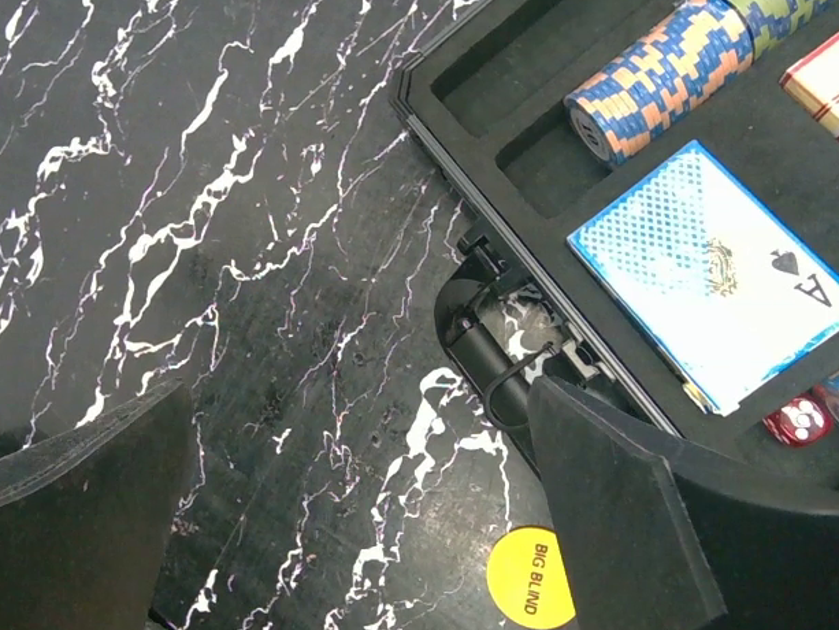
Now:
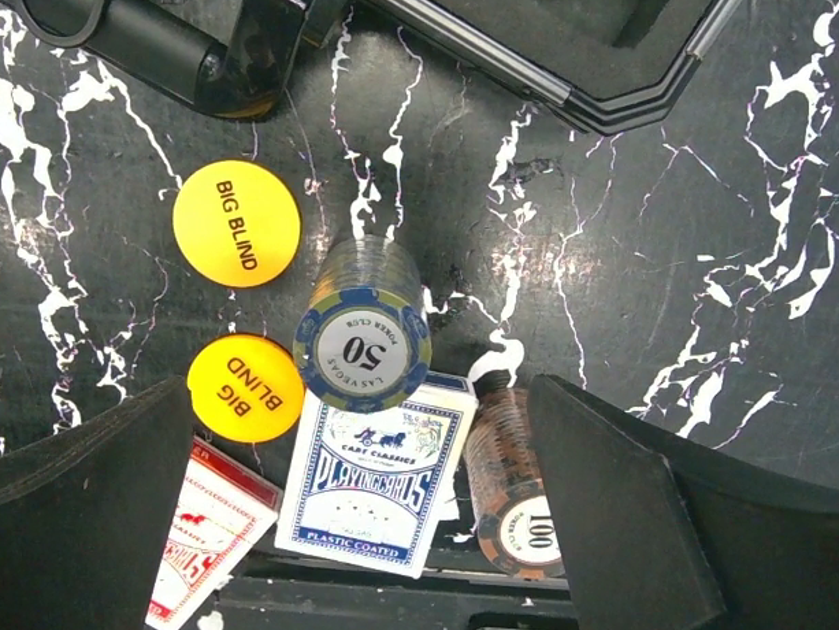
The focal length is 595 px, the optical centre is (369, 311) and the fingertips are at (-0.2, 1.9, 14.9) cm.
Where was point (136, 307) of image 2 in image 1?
[428, 589]
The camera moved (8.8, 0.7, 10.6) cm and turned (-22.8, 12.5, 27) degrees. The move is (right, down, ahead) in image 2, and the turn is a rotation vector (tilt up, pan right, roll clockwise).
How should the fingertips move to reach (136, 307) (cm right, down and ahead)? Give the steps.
In image 1: (428, 589)
Lens distortion: small
Corrected for the turn = (428, 589) rotated by (22.8, -12.5, -27) degrees = (357, 318)
Shift in x = 357 - 136 = 221 px
Pixels from centre = 357 - 369 = -12 px
Depth = (focal length × move right - pixels from centre × move ahead) / shift = (595 × 8.8 - (-12) × 10.6) / 221 = (5236 - (-127.2)) / 221 = 5363.2 / 221 = 24.3 cm
Right of the camera = (x - centre x) × depth / focal length = (136 - 369) × 24.3 / 595 = -9.5 cm
Down from the camera = (y - centre y) × depth / focal length = (307 - 311) × 24.3 / 595 = -0.2 cm
From the fingertips = (right, down, depth) - fingertips = (-9.5, -0.2, 24.3) - (-0.2, 1.9, 14.9) = (-9.3, -2.1, 9.4) cm
Would closing now pinch that exact spot? no
